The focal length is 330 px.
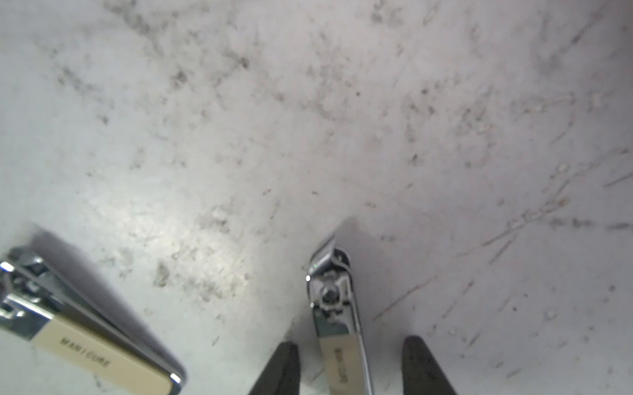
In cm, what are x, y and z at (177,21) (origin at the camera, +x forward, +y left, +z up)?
(7.9, 3.3, 3.9)

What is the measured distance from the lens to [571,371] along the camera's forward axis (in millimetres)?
98

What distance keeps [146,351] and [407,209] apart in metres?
0.08

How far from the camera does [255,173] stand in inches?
3.46

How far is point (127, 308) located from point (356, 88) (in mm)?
87

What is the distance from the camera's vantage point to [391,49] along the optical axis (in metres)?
0.08

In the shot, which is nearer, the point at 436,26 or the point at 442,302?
the point at 436,26

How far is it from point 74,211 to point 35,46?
39 mm

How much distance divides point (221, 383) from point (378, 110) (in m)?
0.09

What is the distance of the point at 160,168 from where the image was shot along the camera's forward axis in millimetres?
89

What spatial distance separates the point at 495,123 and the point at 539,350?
0.223 feet

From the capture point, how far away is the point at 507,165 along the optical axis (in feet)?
0.27

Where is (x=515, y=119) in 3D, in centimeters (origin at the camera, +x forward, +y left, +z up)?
(7.9, -5.2, 1.9)

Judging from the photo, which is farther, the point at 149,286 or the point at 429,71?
the point at 149,286

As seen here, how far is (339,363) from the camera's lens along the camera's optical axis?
94 mm

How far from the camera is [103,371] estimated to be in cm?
10.0

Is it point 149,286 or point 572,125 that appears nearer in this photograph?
point 572,125

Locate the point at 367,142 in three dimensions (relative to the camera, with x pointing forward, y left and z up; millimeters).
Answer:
(83, -14, 14)

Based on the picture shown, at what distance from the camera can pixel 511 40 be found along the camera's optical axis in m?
0.07

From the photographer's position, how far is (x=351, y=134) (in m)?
0.08
